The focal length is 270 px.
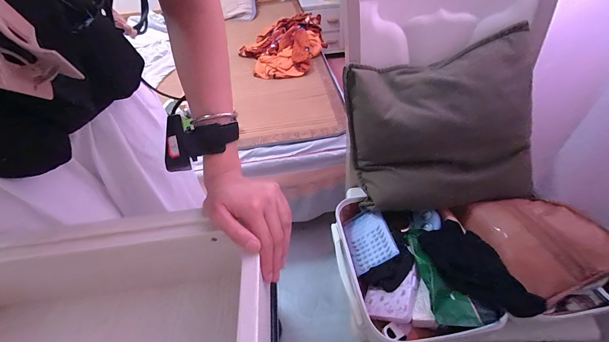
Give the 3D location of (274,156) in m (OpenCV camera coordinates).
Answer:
(-0.096, -0.046, 0.847)

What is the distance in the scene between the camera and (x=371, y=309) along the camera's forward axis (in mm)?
477

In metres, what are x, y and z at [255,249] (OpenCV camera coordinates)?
(-0.054, 0.085, 0.293)

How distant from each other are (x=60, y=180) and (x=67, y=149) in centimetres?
6.2

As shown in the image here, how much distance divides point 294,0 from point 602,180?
7.280 ft

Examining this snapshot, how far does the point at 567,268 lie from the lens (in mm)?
441

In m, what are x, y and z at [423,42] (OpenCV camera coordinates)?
(0.296, -0.320, 0.670)

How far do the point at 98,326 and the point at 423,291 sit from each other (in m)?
0.492

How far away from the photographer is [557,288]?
1.498ft

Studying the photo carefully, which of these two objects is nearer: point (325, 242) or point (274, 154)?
point (274, 154)

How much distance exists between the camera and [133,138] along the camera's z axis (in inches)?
17.86

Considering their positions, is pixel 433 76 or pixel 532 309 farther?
pixel 433 76

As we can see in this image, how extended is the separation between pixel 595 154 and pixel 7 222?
3.075ft

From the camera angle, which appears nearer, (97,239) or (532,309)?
(97,239)

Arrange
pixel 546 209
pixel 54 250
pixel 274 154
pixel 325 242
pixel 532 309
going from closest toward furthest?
pixel 54 250
pixel 532 309
pixel 546 209
pixel 274 154
pixel 325 242

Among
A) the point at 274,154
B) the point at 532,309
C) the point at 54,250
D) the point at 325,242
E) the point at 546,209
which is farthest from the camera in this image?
the point at 325,242

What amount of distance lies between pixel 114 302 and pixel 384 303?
421 millimetres

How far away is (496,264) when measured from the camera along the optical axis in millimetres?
470

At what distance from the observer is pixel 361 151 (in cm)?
57.4

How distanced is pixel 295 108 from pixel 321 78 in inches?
10.19

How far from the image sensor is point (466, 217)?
56.4 cm

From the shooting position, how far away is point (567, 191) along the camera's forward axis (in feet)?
2.213

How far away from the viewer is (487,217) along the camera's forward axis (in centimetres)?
53.1
